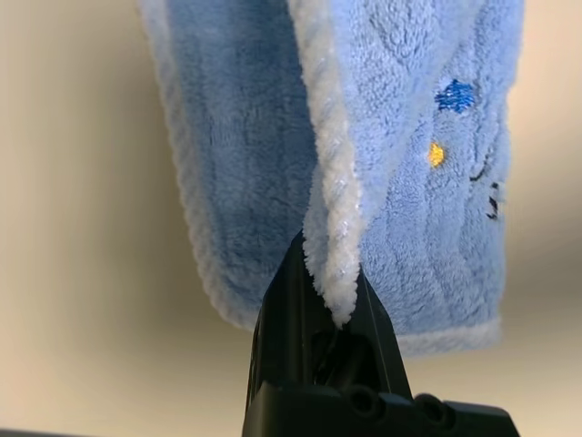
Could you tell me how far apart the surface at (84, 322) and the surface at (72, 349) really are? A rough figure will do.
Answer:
2 centimeters
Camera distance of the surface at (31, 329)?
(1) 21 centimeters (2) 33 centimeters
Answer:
(1)
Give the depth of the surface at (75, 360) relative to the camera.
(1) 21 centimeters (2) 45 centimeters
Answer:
(1)
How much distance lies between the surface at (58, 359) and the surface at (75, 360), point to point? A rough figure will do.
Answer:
1 centimeter
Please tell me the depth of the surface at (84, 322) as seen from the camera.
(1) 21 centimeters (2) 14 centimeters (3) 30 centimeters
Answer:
(1)
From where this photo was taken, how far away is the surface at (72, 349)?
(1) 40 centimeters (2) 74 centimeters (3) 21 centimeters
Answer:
(3)
